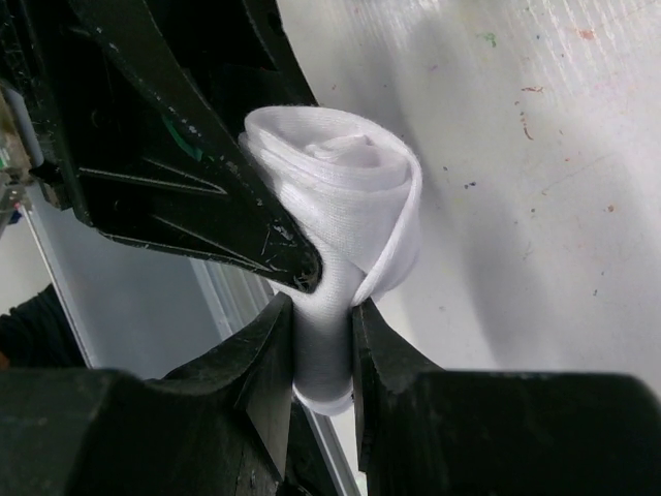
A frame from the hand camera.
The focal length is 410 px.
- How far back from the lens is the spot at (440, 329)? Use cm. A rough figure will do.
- 24 cm
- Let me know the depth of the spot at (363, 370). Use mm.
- 83 mm
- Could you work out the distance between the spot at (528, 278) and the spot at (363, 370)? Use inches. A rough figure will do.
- 6 in
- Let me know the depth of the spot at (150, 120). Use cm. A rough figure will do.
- 12 cm
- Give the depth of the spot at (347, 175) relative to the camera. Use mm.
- 111 mm
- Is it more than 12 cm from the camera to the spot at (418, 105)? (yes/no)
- yes
